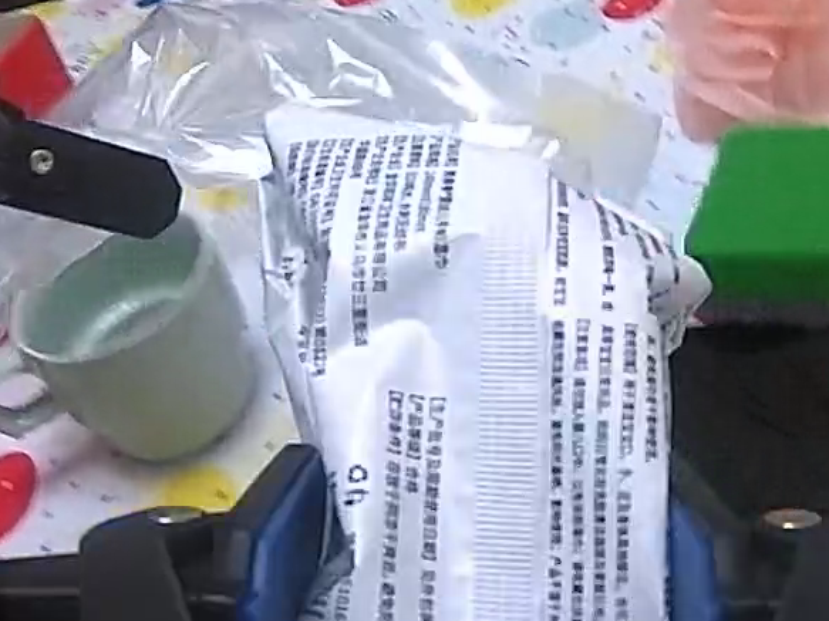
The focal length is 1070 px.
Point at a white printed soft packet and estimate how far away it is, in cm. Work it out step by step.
Pixel: (475, 394)
Endpoints: (313, 440), (667, 440)
Size in the image = 667 - 313 = 354 px
Physical size ≈ 4.4 cm
Distance = focal length * physical size / size in the image = 1070 * 4.4 / 354 = 13.3 cm
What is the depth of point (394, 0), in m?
0.664
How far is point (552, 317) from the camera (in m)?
0.138
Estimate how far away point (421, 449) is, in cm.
12.7
